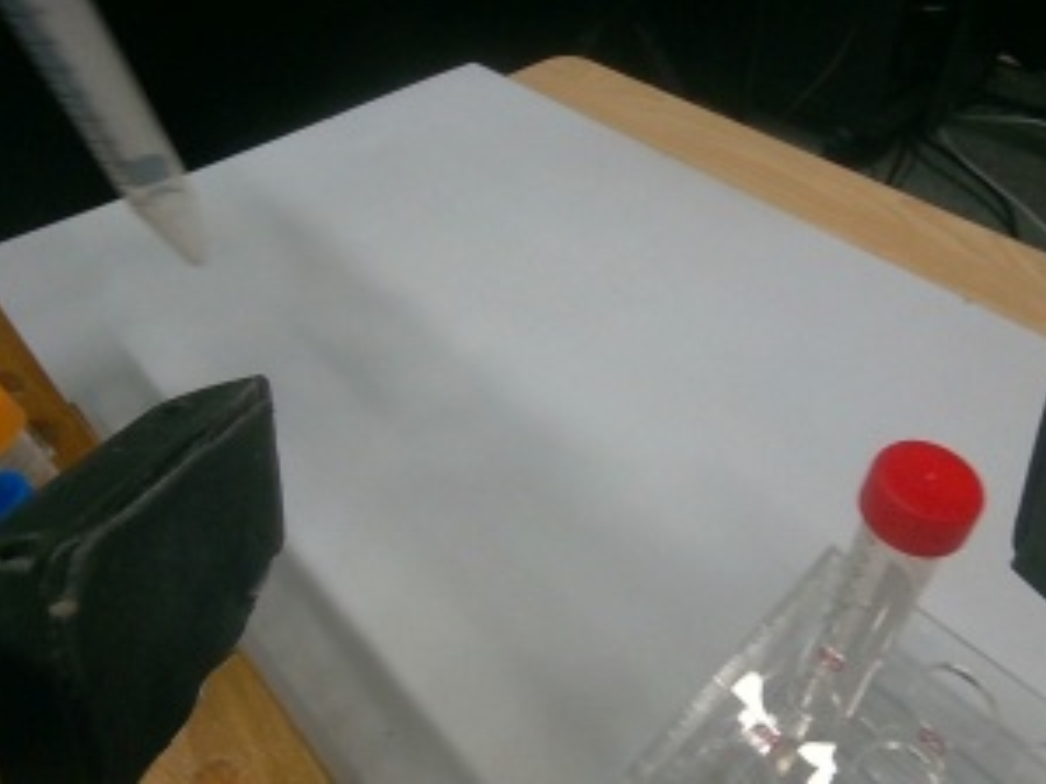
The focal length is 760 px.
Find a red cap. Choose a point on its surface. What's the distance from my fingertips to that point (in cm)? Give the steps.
Where the fingertips would meet: at (629, 407), depth ≈ 11.2 cm
Red cap: at (921, 488), depth ≈ 14.1 cm
Forward = object depth − fingertip depth = 14.1 − 11.2 = 2.9 cm
Right of the fingertips ≈ 5.7 cm
Down from the fingertips ≈ 1.7 cm
Distance = √(forward² + right² + down²) = √(2.9² + 5.7² + 1.7²) = 6.6 cm
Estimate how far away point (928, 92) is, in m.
1.549
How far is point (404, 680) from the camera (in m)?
0.247
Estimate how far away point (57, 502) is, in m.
0.061
